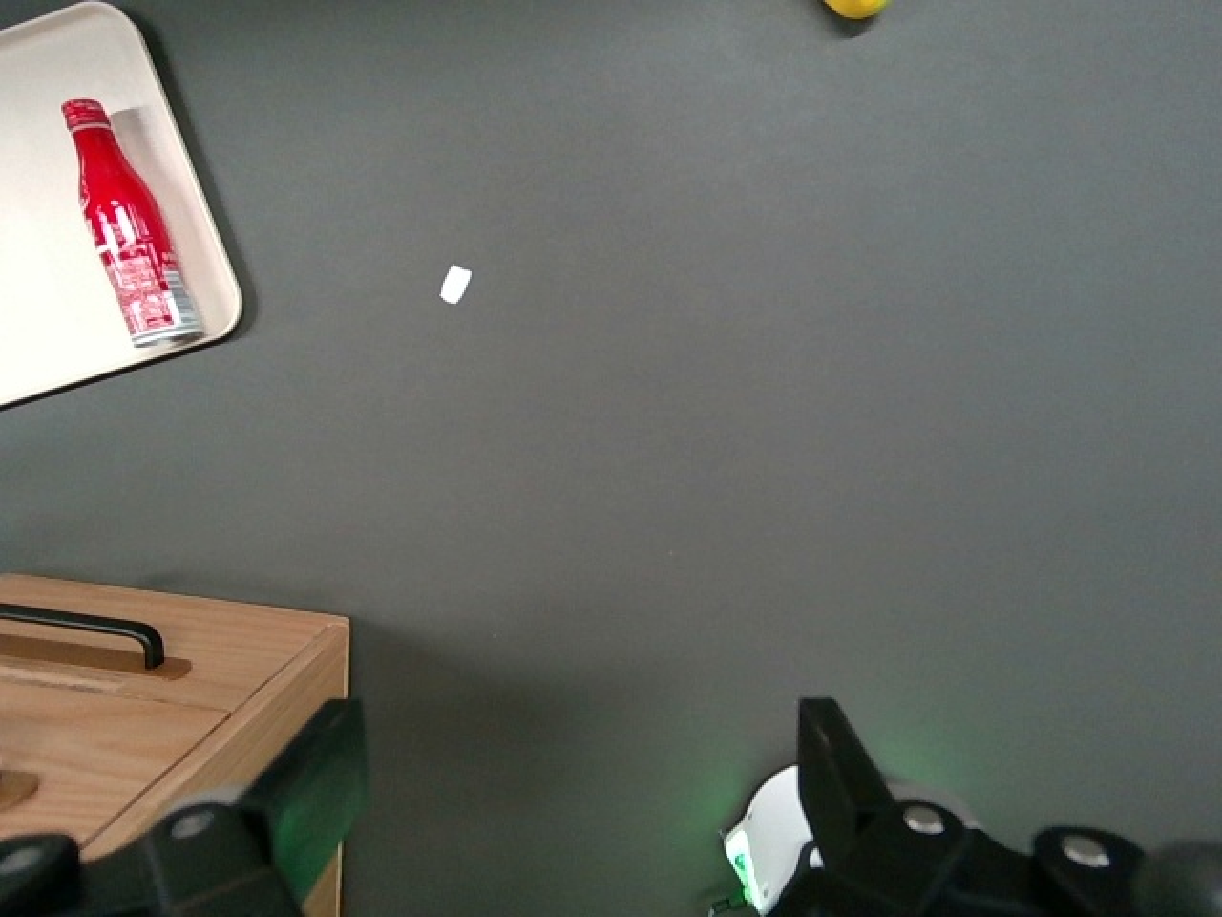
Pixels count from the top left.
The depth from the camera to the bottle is 57.4 centimeters.
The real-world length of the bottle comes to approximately 19.0 centimeters.
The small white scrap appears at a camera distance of 61.1 centimeters.
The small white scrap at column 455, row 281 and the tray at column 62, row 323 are 35.1 centimeters apart.
